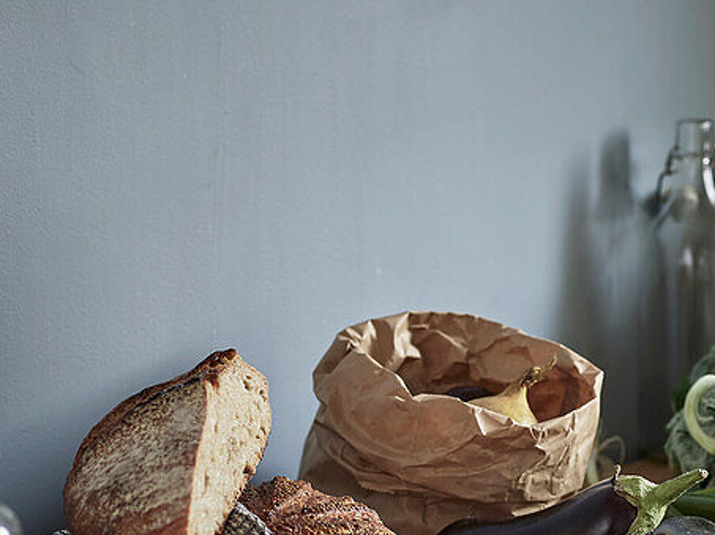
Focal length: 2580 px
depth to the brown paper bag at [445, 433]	2.10 metres
